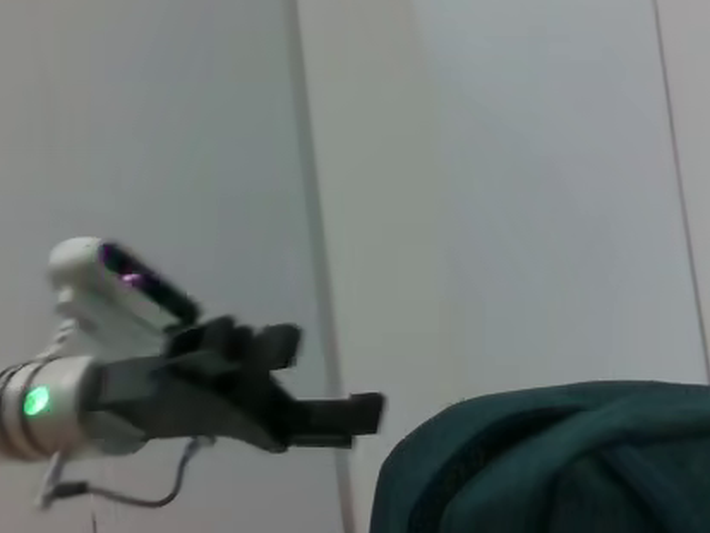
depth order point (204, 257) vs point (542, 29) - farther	point (204, 257)
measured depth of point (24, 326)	1.4 m
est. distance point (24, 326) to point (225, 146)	0.4 m
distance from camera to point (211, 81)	1.4 m
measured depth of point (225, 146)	1.4 m
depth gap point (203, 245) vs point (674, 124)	0.7 m
